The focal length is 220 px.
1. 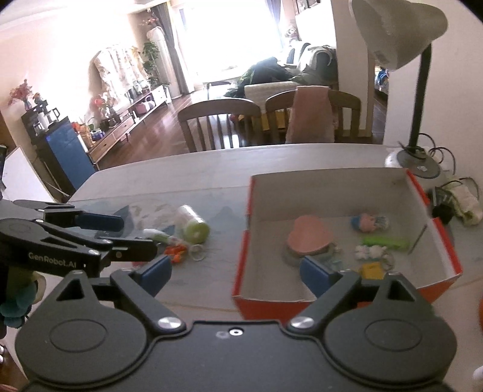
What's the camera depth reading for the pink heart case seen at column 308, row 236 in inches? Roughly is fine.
13in.
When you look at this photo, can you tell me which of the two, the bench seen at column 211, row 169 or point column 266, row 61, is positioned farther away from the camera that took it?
Point column 266, row 61.
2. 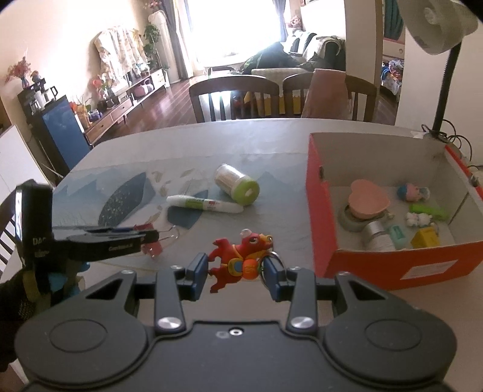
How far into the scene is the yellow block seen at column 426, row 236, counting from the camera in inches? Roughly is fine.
9in.
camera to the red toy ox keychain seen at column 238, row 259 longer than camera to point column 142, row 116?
No.
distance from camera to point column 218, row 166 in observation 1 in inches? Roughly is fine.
23in.
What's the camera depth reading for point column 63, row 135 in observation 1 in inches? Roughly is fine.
69in.
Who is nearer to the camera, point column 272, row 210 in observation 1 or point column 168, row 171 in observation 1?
Point column 272, row 210 in observation 1.
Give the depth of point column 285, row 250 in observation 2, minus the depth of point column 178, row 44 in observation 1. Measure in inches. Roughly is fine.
-136in.
